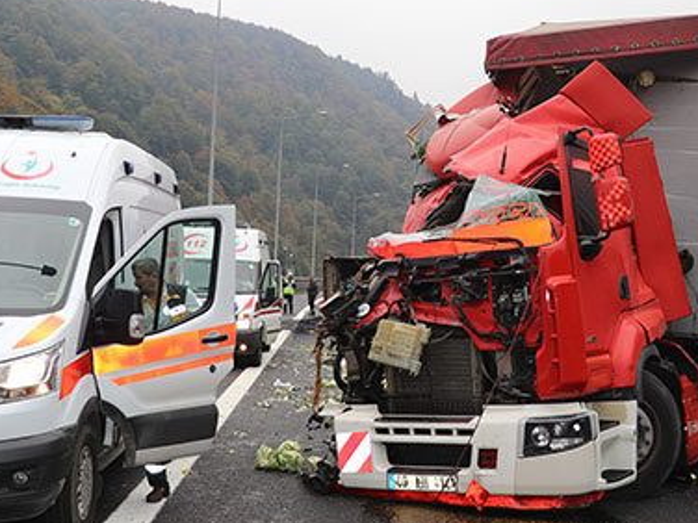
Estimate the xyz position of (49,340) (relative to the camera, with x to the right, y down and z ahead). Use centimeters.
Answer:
(-162, 43, 500)

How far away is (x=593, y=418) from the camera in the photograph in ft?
19.7

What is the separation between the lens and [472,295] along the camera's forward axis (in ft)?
20.1

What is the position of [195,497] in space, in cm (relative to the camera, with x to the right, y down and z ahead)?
(-109, 168, 660)

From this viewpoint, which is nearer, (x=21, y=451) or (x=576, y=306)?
(x=21, y=451)

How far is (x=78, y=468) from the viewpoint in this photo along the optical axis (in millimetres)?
5290

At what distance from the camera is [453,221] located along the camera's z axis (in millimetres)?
6798

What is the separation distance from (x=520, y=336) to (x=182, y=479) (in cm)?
291

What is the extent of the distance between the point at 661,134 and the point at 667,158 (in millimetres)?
211

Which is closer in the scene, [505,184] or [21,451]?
[21,451]

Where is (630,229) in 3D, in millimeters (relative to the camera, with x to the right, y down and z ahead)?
(2107, -244, 6961)

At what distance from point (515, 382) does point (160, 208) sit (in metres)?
3.34

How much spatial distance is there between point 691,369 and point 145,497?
14.2ft

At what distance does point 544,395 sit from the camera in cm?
594

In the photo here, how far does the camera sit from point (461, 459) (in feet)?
20.0

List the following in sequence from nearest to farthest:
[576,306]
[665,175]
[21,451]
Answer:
[21,451] < [576,306] < [665,175]

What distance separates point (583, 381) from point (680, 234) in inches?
92.5

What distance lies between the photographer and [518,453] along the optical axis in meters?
5.96

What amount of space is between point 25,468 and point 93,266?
139 cm

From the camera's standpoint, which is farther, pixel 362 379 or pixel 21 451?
pixel 362 379

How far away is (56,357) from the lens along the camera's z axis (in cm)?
501

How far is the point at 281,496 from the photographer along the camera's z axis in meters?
6.70

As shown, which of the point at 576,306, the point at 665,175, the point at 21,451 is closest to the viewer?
the point at 21,451
